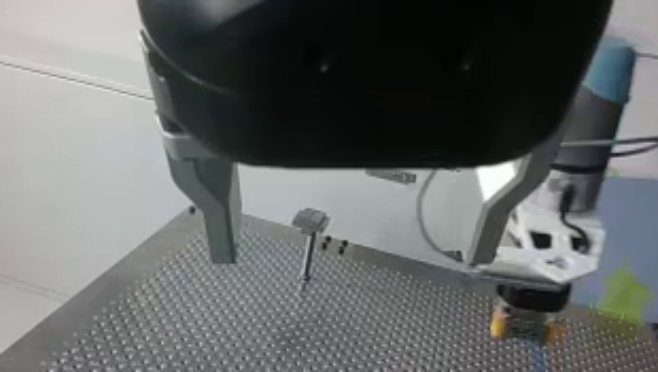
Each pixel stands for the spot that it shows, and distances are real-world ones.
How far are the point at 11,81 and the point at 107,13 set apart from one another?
1.063ft

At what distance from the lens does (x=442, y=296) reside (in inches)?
38.74

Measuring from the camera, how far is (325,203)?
157.2 centimetres

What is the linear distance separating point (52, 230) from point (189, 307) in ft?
4.02

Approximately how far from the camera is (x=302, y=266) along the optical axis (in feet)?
3.16

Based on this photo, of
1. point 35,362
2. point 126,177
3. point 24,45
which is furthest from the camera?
point 24,45

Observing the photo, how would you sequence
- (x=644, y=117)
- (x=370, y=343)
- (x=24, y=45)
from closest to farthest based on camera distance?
(x=370, y=343), (x=644, y=117), (x=24, y=45)

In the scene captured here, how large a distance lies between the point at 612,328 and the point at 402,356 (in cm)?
37.3

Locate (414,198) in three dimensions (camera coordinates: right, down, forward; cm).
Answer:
(20.0, 3.0, 151.3)

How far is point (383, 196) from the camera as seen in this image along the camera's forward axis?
5.036 feet

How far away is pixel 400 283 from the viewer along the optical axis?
39.31 inches

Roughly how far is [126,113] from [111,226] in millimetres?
349

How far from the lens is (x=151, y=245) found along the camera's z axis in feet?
3.17

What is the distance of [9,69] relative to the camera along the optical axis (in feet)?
5.65

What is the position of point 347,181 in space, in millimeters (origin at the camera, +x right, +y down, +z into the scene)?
(43, -10, 1545)

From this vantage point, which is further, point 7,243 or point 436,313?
point 7,243

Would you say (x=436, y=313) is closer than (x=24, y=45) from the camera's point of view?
Yes

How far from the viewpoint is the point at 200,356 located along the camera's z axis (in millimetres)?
746

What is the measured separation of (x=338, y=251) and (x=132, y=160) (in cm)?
86.1

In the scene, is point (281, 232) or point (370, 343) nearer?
point (370, 343)

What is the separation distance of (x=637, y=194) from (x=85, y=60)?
1.43 m

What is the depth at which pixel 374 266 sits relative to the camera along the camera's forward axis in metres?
1.04

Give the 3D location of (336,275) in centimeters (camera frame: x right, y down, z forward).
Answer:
(1.1, 13.7, 98.6)
